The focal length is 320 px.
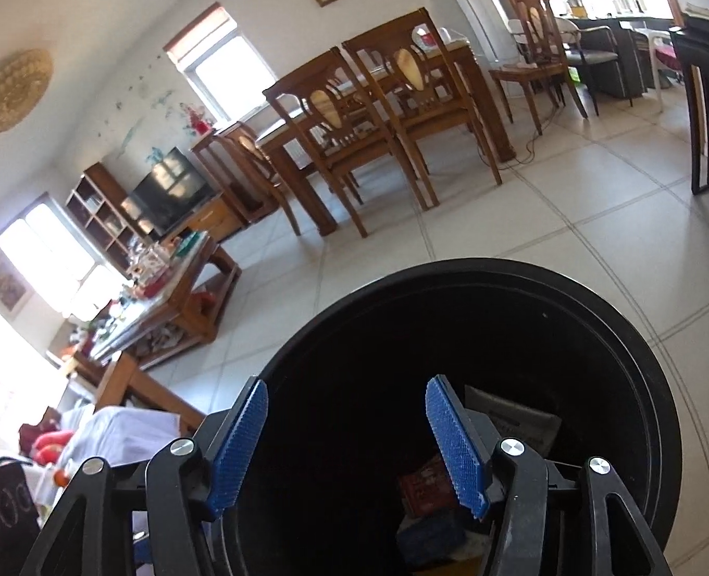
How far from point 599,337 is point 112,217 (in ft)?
15.901

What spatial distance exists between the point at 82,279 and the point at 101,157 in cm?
170.4

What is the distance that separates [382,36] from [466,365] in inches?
57.75

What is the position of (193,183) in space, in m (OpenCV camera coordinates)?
(-1.812, -1.211, 3.206)

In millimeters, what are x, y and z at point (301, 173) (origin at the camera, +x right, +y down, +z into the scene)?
(-334, -741, 1980)

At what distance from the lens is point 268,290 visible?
6.715ft

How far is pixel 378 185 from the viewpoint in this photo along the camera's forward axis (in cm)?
232.8

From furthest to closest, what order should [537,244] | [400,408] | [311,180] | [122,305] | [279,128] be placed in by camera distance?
[311,180]
[122,305]
[279,128]
[537,244]
[400,408]

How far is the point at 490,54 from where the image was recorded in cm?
227.8

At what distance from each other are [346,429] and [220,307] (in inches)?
87.40

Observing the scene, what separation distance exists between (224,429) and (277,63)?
12.040 ft

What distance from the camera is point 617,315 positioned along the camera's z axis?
0.138 m

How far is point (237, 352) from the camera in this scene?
172.1 centimetres

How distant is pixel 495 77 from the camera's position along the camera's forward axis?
72.63 inches

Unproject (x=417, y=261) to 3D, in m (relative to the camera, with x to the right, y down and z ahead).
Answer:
(0.293, -0.126, 1.485)

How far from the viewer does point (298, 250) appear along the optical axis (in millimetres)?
2234

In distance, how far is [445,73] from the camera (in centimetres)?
142.8

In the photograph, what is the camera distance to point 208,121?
2.806 meters

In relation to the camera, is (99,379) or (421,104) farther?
(99,379)

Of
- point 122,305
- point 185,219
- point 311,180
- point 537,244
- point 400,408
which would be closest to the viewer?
point 400,408

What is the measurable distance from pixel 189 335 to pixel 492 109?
7.966 ft

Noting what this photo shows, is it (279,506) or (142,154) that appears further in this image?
(142,154)

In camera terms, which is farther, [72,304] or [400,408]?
[72,304]
